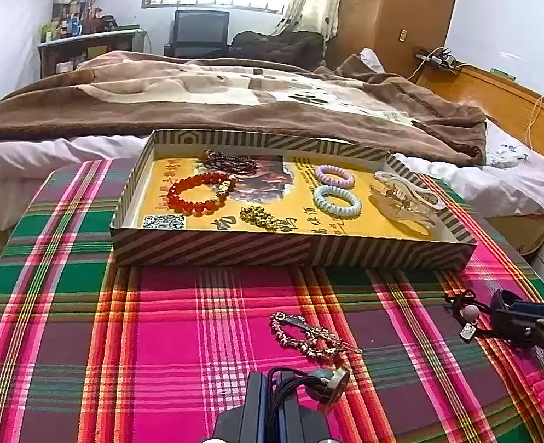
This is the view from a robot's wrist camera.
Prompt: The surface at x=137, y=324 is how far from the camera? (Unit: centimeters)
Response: about 19 centimeters

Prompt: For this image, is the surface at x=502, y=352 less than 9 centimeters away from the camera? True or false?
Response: false

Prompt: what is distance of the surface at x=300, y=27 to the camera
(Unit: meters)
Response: about 2.46 meters

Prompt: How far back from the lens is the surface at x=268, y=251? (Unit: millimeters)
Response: about 247 millimeters

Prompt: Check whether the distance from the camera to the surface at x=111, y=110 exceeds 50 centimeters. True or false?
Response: true

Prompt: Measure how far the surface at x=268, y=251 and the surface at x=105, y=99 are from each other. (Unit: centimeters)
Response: about 73 centimeters

